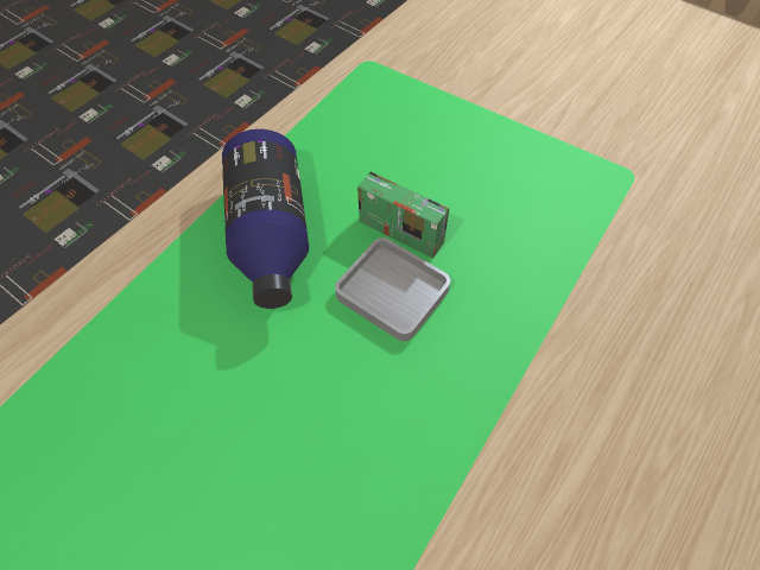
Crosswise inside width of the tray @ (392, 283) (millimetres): 63 millimetres
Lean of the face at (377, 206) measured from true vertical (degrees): 0 deg
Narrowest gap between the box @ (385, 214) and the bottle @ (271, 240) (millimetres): 48 millimetres
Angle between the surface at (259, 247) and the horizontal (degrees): 35 deg
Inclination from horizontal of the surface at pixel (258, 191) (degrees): 0 deg
